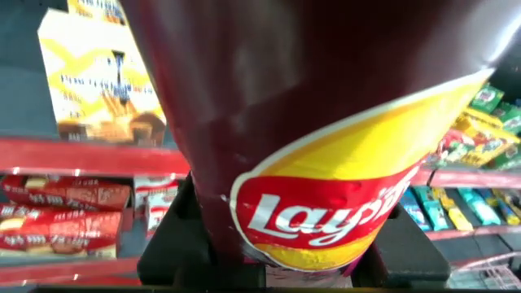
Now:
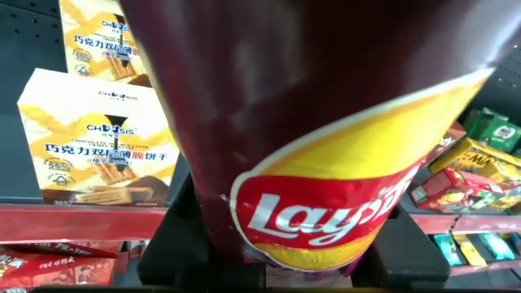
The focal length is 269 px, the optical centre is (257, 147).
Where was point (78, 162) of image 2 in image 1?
[88, 94]
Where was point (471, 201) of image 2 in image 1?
[446, 152]
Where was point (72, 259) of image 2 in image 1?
[82, 212]
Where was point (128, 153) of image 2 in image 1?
[129, 87]
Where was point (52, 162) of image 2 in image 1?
[66, 93]
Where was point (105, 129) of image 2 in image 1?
[109, 63]
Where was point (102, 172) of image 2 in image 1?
[108, 105]
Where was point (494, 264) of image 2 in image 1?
[481, 228]
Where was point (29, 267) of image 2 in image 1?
[46, 217]
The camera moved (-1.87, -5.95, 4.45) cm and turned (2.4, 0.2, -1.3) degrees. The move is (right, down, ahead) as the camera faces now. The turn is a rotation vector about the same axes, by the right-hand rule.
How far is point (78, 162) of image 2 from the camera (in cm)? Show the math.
In image 1: (88, 94)
Lens distortion: small
With the camera's turn undone = (88, 94) rotated by (-2.4, -0.2, 1.3) degrees = (89, 102)
Shift in y = 102 − 162 = -60 px
Pixels from centre = 102 − 147 = -45 px
Depth = (focal length × move down − pixels from centre × move ahead) / shift = (269 × (-5.95) − (-45) × 4.45) / (-60) = (-1600.55 − (-200.25)) / (-60) = -1400.3 / (-60) = 23.3 cm
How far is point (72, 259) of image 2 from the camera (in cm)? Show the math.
In image 1: (82, 212)
Lens distortion: small
With the camera's turn undone = (82, 212) rotated by (-2.4, -0.2, 1.3) degrees = (77, 220)
Shift in y = 220 − 259 = -39 px
Pixels from centre = 220 − 147 = 73 px
Depth = (focal length × move down − pixels from centre × move ahead) / shift = (269 × (-5.95) − 73 × 4.45) / (-39) = (-1600.55 − 324.85) / (-39) = -1925.4 / (-39) = 49.4 cm
